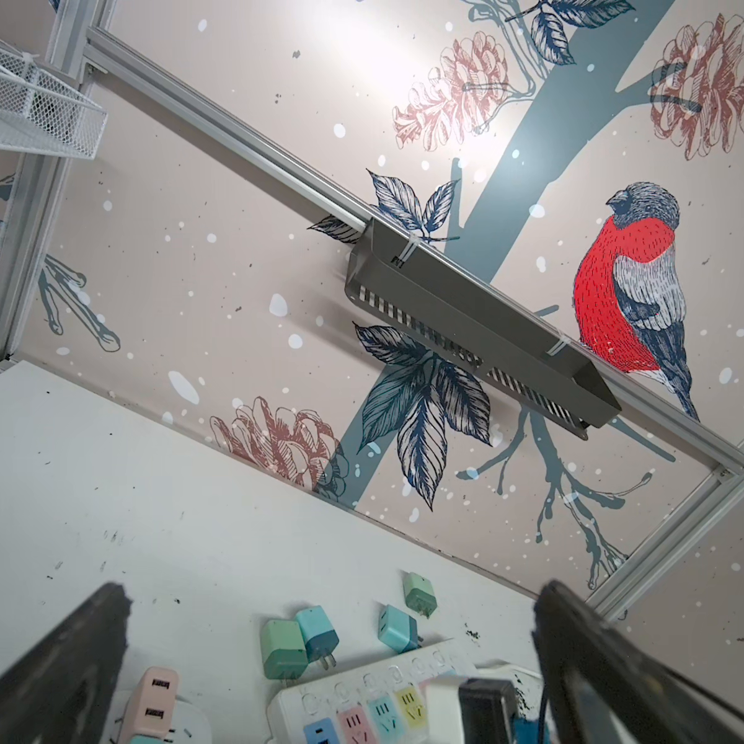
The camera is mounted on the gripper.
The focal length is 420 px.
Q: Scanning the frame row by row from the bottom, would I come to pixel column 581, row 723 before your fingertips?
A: Yes
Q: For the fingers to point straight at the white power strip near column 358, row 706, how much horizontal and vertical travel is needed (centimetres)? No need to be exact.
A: 3 centimetres right, then 40 centimetres down
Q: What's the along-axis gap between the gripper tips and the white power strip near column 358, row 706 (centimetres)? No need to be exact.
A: Approximately 17 centimetres
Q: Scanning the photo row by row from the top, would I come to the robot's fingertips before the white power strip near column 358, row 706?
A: Yes
